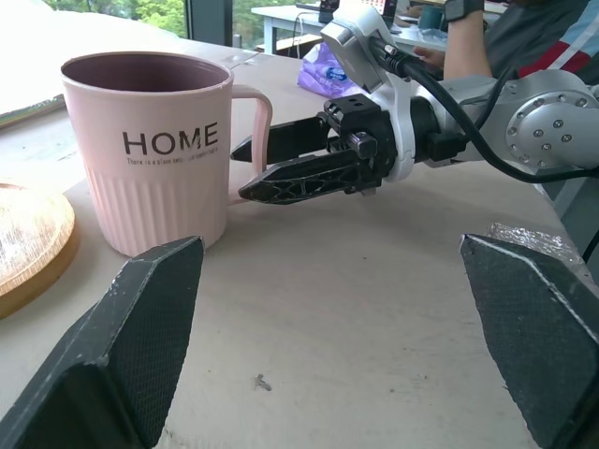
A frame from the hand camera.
Q: What's the depth to the point at x=264, y=183? Answer in a sentence.
A: It's about 23.0 cm away.
Q: Is the point at x=215, y=294 nearer the camera than the point at x=306, y=159, or is it the reverse? Answer in a sentence.
A: The point at x=215, y=294 is nearer.
Q: Determine whether the point at x=97, y=200 is positioned farther from the camera than the point at x=5, y=146.
A: No.
Q: Does the point at x=359, y=222 appear closer to the camera than the point at x=162, y=374 in this picture?
A: No.
Q: So how far is the point at x=264, y=183 from the point at x=359, y=222? Answer in a sentence.
A: My estimate is 7.5 cm.
